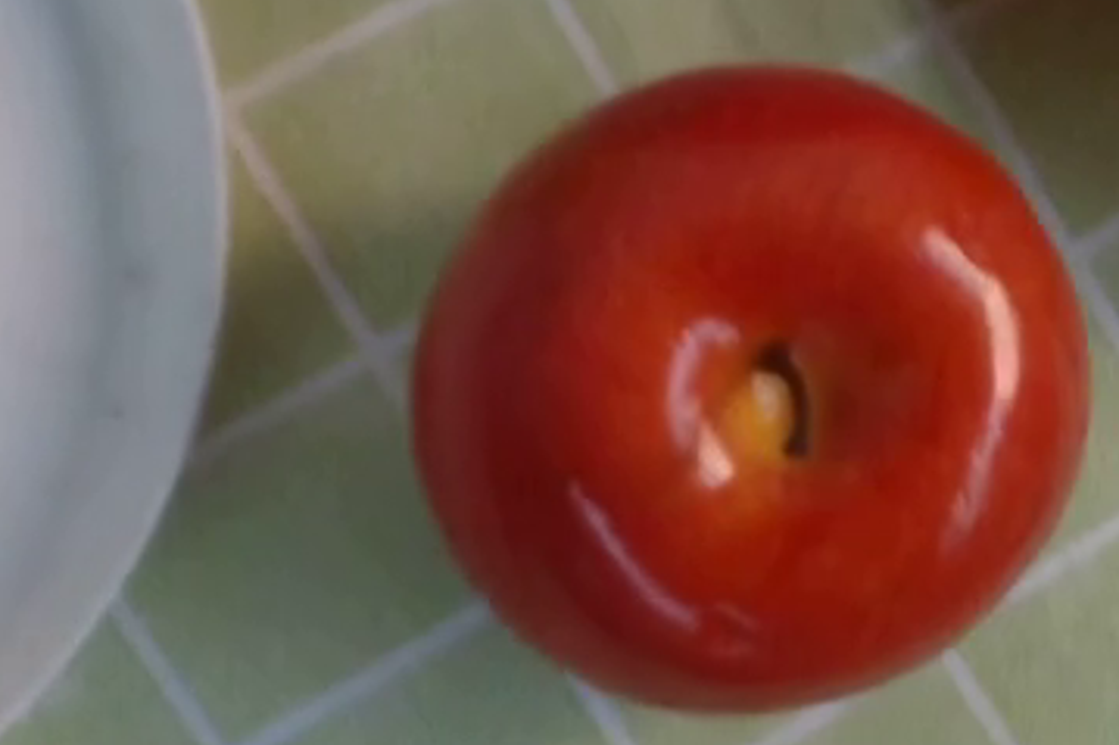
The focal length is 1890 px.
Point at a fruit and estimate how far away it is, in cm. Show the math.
Position in the image: (755, 372)
Endpoints: (472, 576), (1027, 205)
Size in pixels = √((1027 − 472)² + (576 − 205)²) = 668 px
True size ≈ 7.5 cm
Distance = focal length × true size / size in pixels = 1890 × 7.5 / 668 = 21.2 cm
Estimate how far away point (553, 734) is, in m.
0.27
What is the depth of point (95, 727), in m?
0.26
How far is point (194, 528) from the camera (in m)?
0.26
